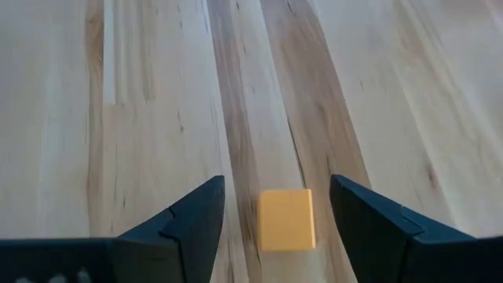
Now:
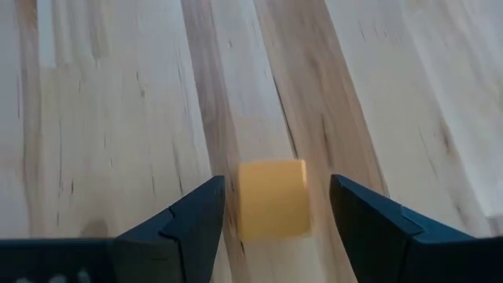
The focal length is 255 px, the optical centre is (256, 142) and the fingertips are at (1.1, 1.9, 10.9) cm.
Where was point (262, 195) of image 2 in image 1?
[277, 217]
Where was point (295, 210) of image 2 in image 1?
[303, 229]
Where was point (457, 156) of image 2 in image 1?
[440, 190]
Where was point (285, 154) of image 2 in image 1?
[296, 185]
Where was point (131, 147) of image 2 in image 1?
[171, 173]
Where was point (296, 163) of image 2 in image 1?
[304, 191]
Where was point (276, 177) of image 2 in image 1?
[288, 203]
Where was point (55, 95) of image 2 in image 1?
[113, 127]
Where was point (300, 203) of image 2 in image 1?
[306, 224]
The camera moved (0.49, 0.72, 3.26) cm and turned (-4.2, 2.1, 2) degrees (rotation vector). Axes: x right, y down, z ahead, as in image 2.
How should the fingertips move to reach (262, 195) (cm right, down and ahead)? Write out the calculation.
Match in image 1: (277, 217)
Lens distortion: small
Corrected for the turn = (277, 217) rotated by (4.2, -2.1, -2) degrees = (270, 196)
Shift in x = 270 - 262 = 8 px, too small to triangulate
Depth ≈ 10.2 cm
Right of the camera = (x - centre x) × depth / focal length = (262 - 256) × 10.2 / 255 = 0.2 cm
Down from the camera = (y - centre y) × depth / focal length = (195 - 142) × 10.2 / 255 = 2.1 cm
Offset = (right, down, depth) - fingertips = (0.2, 2.1, 10.2) - (1.1, 1.9, 10.9) = (-0.9, 0.2, -0.7) cm
Between the fingers? yes
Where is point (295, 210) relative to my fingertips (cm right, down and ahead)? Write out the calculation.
Match in image 1: (303, 229)
Lens distortion: small
Corrected for the turn = (303, 229) rotated by (4.2, -2.1, -2) degrees = (295, 207)
Shift in y = 207 - 210 = -3 px, too small to triangulate
Depth ≈ 10.1 cm
Right of the camera = (x - centre x) × depth / focal length = (295 - 256) × 10.1 / 255 = 1.5 cm
Down from the camera = (y - centre y) × depth / focal length = (210 - 142) × 10.1 / 255 = 2.7 cm
Offset = (right, down, depth) - fingertips = (1.5, 2.7, 10.1) - (1.1, 1.9, 10.9) = (0.4, 0.8, -0.8) cm
Between the fingers? yes
